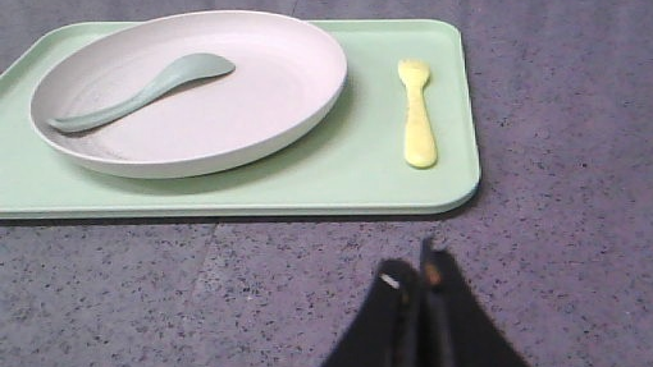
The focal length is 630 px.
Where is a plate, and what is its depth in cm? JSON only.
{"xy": [218, 125], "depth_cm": 46.2}
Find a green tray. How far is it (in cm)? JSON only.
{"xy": [346, 168], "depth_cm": 42.4}
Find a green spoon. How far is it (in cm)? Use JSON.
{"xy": [197, 65], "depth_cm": 50.7}
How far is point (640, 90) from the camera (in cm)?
50.6
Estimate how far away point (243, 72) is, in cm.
52.3
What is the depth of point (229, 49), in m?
0.549
